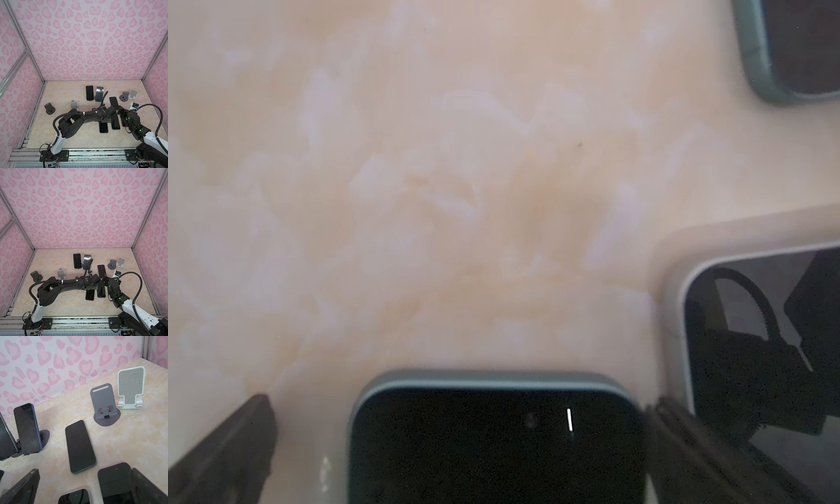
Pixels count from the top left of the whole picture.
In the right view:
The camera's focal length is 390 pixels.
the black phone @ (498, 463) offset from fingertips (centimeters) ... right by 1.0, down by 0.7, back by 0.5
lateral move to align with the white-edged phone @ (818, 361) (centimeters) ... right by 8.7
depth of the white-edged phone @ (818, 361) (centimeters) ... 9.3
